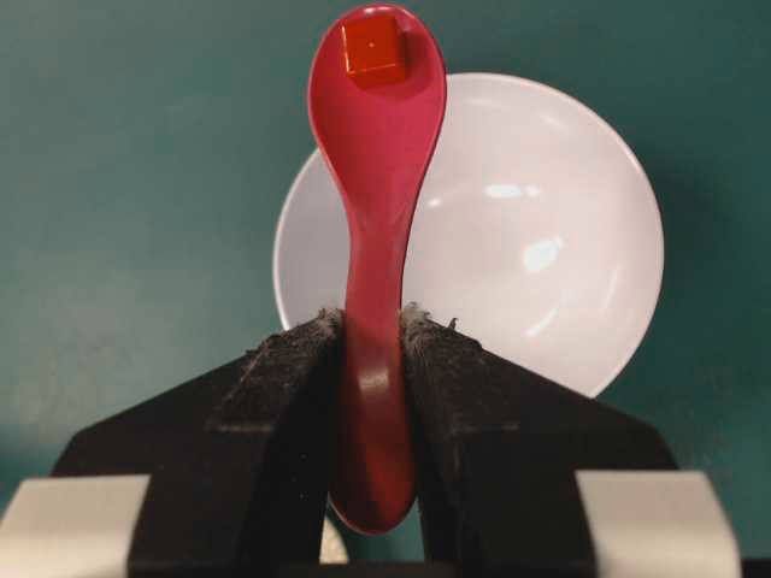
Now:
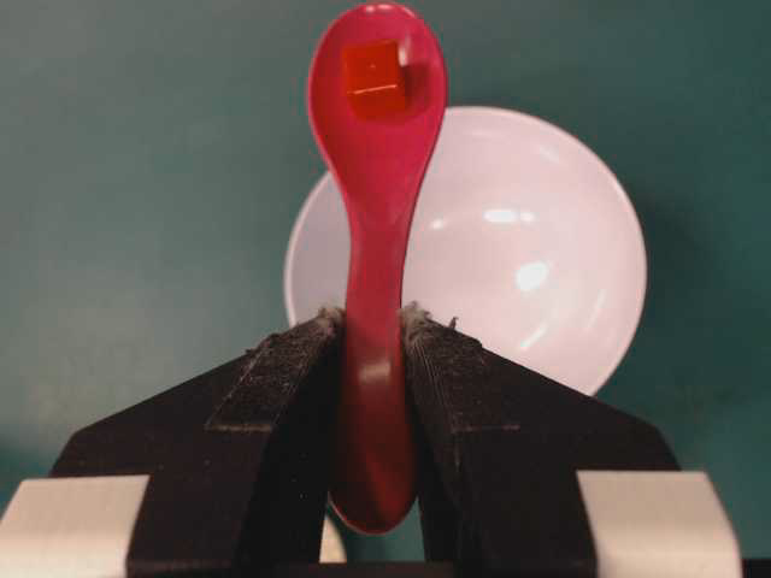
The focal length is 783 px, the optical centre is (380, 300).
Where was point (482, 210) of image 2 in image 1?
[483, 185]
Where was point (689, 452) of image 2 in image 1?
[715, 438]
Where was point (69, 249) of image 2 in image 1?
[53, 242]
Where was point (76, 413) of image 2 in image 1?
[66, 415]
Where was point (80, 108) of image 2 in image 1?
[59, 93]
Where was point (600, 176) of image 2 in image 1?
[611, 145]
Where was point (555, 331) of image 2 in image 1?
[567, 314]
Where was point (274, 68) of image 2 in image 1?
[260, 41]
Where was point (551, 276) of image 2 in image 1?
[560, 254]
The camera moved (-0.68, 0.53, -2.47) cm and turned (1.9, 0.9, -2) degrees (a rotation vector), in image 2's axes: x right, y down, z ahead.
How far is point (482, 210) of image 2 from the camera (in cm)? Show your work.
Match in image 1: (483, 185)
Lens distortion: small
With the camera's turn undone = (483, 185) rotated by (-1.9, -0.9, 2) degrees = (474, 215)
Shift in x = 474 - 482 = -8 px, too small to triangulate
Depth by eye ≈ 41.0 cm
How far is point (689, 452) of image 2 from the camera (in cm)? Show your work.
Match in image 1: (715, 438)
Lens distortion: small
With the camera's turn undone = (715, 438) rotated by (-1.9, -0.9, 2) degrees = (697, 475)
Shift in y = 475 - 452 = 23 px
Pixels from centre = 475 - 300 = 175 px
Depth = (focal length × move down - pixels from centre × move ahead) / shift = (783 × 0.53 - 175 × (-2.47)) / 23 = (414.99 - (-432.25)) / 23 = 847.24 / 23 = 36.8 cm
